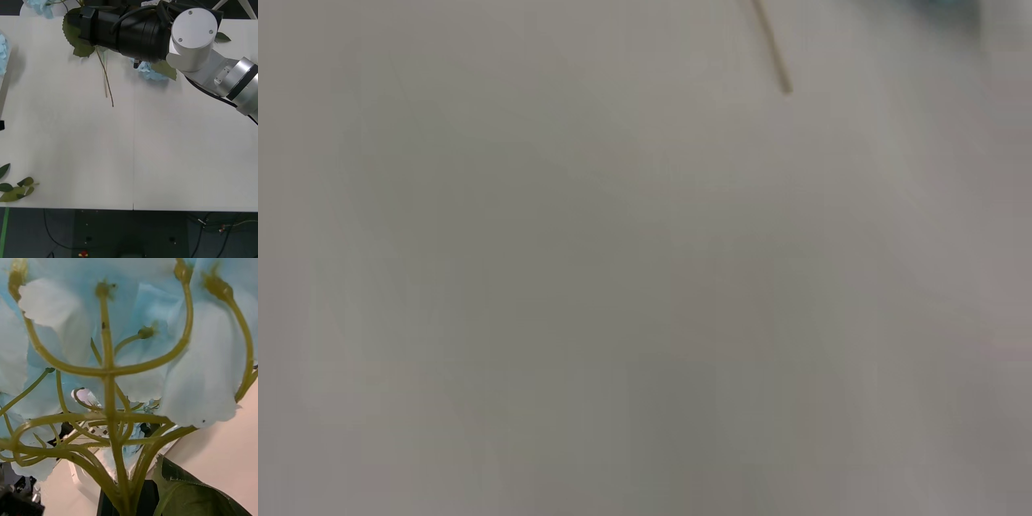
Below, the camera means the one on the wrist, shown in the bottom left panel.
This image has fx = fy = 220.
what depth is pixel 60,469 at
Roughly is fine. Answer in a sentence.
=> The camera sees pixel 60,469 at a depth of 83 cm.
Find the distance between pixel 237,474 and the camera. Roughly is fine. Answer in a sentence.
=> Relative to the camera, pixel 237,474 sits at a depth of 41 cm.
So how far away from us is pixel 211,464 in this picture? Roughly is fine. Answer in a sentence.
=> Relative to the camera, pixel 211,464 sits at a depth of 46 cm.
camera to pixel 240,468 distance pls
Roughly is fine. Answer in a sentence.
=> Measured from the camera, pixel 240,468 is 42 cm away.
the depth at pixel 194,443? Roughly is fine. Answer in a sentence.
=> From the lens, pixel 194,443 is about 53 cm away.
